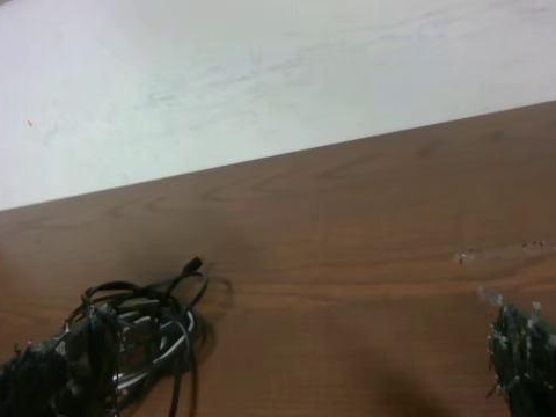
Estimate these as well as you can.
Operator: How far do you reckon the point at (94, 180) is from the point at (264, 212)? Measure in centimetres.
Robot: around 43.7 centimetres
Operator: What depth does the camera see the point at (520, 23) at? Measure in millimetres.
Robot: around 444 millimetres
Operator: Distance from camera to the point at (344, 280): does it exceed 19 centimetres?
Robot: yep
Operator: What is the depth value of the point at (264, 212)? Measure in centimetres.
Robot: around 48.9 centimetres
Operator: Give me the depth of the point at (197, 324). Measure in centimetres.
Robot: around 34.7 centimetres
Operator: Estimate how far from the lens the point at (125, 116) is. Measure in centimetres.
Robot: around 65.7 centimetres
